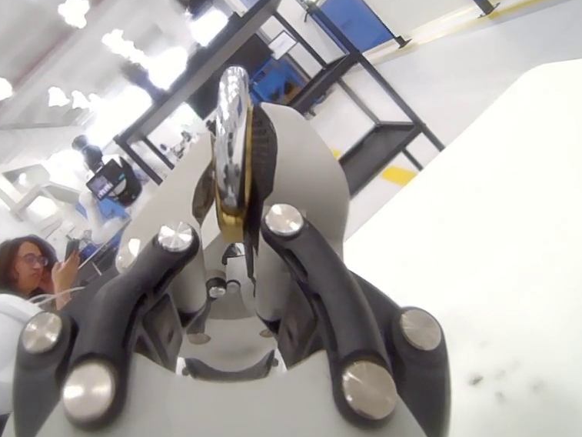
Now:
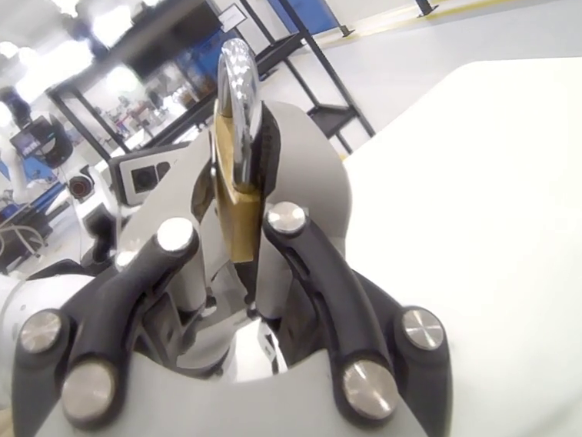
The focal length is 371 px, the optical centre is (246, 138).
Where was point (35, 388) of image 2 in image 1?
on the gripper
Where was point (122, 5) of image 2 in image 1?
[178, 47]
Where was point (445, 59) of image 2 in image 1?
[514, 58]
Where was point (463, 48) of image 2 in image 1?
[532, 44]
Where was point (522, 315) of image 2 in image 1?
out of view
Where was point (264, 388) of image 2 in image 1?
on the gripper
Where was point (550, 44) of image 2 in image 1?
out of view
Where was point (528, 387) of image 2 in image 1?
out of view
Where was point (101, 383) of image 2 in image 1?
on the gripper
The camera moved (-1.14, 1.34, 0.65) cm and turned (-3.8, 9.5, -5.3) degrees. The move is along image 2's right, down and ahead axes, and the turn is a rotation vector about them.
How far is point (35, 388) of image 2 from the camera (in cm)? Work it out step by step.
Same point in image 1: it moves with the camera, so can't triangulate
Estimated depth ≈ 6.2 cm
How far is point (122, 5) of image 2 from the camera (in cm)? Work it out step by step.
Same point in image 1: (178, 47)
Lens distortion: small
Corrected for the turn = (178, 47) rotated by (3.8, -9.5, 5.3) degrees = (120, 6)
Disparity in x = 120 − 122 = -2 px, too small to triangulate
Estimated depth ≈ 496.4 cm
